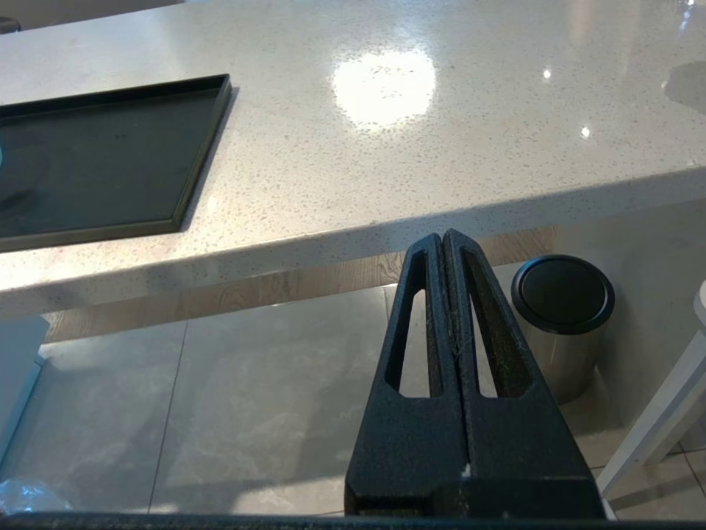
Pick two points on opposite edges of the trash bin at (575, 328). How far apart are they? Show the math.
Actual span ≈ 26.8 cm
Endpoints: (544, 256), (593, 368)
Span in pixels = √((593 − 544)² + (368 − 256)²) = 122 px
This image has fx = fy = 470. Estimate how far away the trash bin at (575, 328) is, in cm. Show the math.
Distance from the camera = focal length × actual span / span in pixels = 470 × 26.8 / 122 = 103.2 cm
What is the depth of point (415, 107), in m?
0.491
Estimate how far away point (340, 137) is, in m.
0.472
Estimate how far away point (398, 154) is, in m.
0.444
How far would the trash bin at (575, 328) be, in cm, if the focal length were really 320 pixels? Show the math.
Distance from the camera = focal length × actual span / span in pixels = 320 × 26.8 / 122 = 70.3 cm
